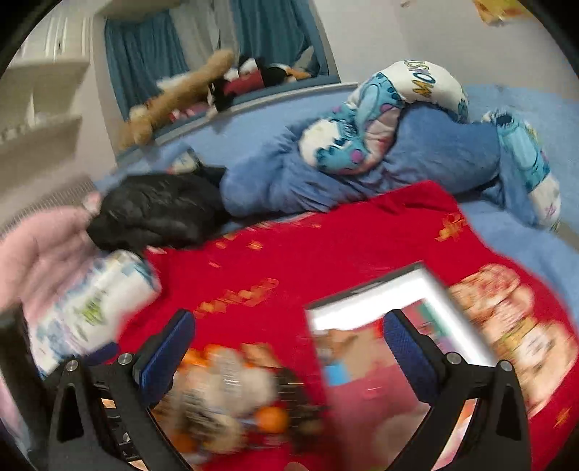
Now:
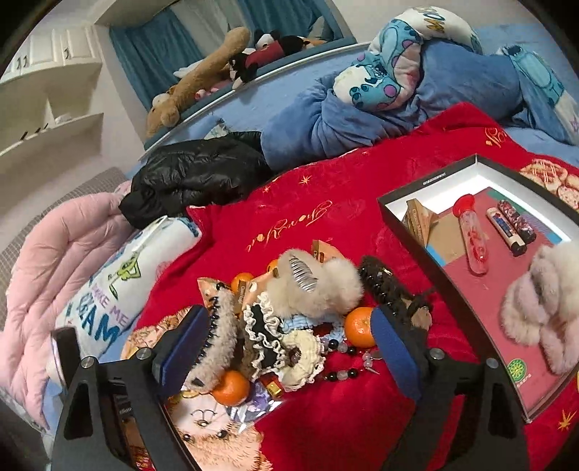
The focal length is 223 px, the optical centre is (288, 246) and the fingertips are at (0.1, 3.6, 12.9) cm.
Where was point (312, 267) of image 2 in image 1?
[239, 374]
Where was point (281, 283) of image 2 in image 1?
[215, 382]
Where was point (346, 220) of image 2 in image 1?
[281, 310]
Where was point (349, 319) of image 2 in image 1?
[264, 412]
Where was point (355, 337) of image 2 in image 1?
[265, 428]
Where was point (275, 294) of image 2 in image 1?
[211, 390]
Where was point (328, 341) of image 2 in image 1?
[248, 425]
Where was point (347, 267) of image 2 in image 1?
[265, 378]
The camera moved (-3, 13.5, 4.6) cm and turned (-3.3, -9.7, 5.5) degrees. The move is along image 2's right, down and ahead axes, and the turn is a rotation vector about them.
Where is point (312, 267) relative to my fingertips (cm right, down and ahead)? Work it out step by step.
Match in image 1: (239, 374)
Lens distortion: too large to triangulate
Depth by eye ≈ 22.4 cm
Right of the camera = (x - centre x) × depth / focal length = (312 - 288) × 22.4 / 223 = 2.4 cm
Down from the camera = (y - centre y) × depth / focal length = (267 - 246) × 22.4 / 223 = 2.1 cm
From the fingertips = (right, down, depth) - fingertips = (2.4, 2.1, 22.4) - (0.1, 3.6, 12.9) = (2.3, -1.5, 9.5) cm
Between the fingers? no
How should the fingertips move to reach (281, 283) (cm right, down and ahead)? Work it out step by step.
Match in image 1: (215, 382)
Lens distortion: too large to triangulate
Depth by eye ≈ 21.7 cm
Right of the camera = (x - centre x) × depth / focal length = (281 - 288) × 21.7 / 223 = -0.7 cm
Down from the camera = (y - centre y) × depth / focal length = (283 - 246) × 21.7 / 223 = 3.6 cm
From the fingertips = (right, down, depth) - fingertips = (-0.7, 3.6, 21.7) - (0.1, 3.6, 12.9) = (-0.8, 0.0, 8.8) cm
Between the fingers? no
